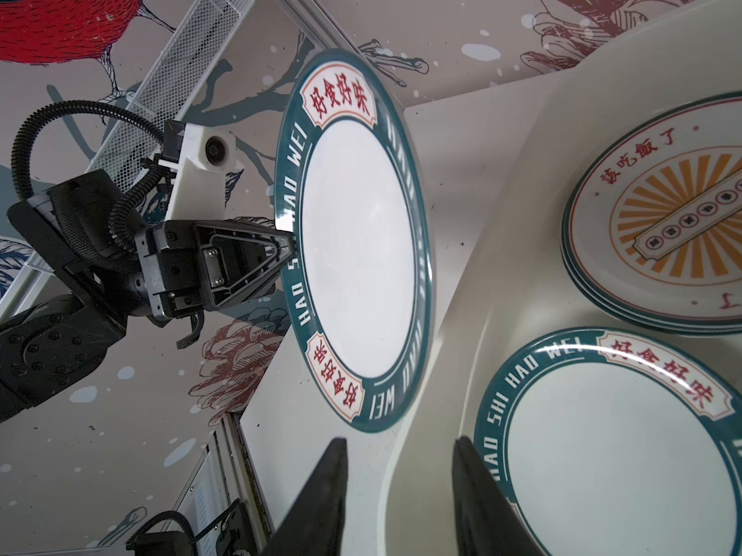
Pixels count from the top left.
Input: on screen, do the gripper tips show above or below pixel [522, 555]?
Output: above
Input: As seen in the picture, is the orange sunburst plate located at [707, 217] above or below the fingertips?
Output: above
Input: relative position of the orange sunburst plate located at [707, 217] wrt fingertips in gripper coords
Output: right: 23.1 cm, up: 1.8 cm, forward: 16.0 cm
